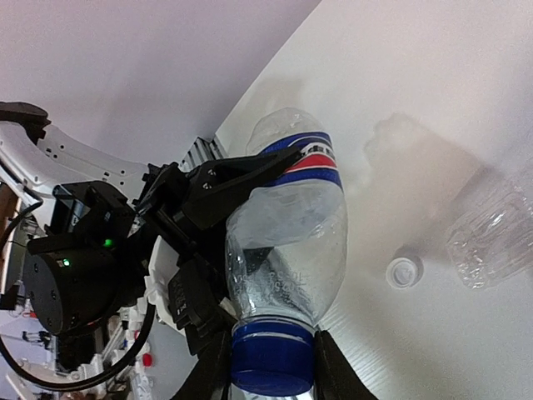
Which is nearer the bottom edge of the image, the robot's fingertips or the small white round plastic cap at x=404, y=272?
The robot's fingertips are closer to the bottom edge than the small white round plastic cap at x=404, y=272.
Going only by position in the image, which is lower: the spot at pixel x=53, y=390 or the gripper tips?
The spot at pixel x=53, y=390 is lower in the image.
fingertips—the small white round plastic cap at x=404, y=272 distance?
218 mm from the fingertips.
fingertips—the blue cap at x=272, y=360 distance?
16 mm from the fingertips.
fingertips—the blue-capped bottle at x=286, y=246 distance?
46 mm from the fingertips.
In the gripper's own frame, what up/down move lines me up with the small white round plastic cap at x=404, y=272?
Move the gripper 90 mm down.
